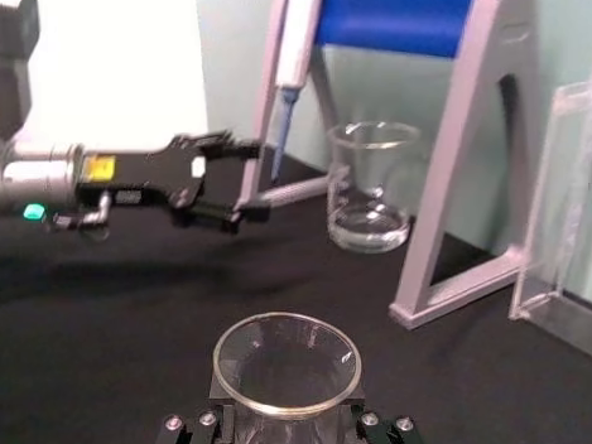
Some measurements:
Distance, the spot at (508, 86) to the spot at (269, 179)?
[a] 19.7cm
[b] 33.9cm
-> [b]
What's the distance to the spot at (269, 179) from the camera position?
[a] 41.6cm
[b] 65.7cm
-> [b]
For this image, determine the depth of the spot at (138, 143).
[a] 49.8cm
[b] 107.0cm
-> [b]
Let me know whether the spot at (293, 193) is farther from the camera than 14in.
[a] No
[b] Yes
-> [b]
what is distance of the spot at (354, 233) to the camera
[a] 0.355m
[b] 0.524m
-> [b]
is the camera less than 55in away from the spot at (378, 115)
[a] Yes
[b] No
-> [a]
